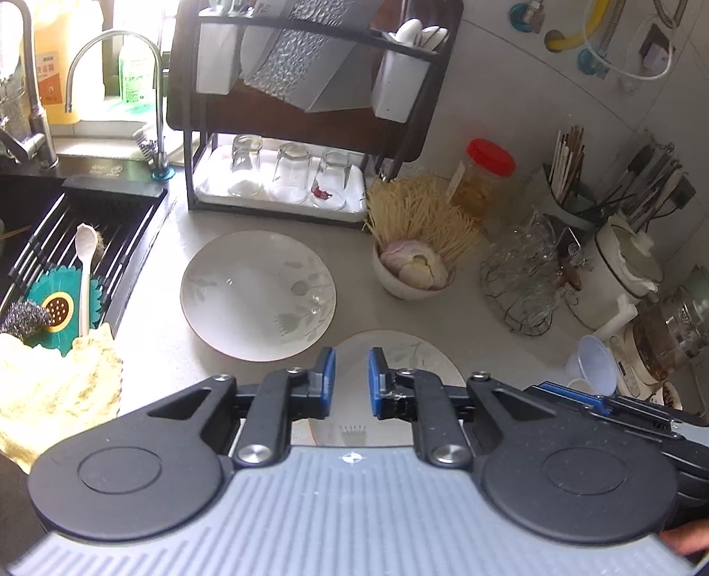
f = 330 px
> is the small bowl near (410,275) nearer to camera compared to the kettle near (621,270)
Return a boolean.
true
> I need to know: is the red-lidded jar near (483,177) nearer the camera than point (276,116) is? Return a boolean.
false
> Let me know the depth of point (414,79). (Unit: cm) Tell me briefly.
The depth is 34.5 centimeters.
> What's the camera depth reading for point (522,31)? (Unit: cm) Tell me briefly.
Around 38.3 centimeters.
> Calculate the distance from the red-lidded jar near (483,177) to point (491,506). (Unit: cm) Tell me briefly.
Roughly 56.4 centimeters.
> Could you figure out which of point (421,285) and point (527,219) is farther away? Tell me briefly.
Point (527,219).
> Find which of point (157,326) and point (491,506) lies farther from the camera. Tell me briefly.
Looks like point (157,326).
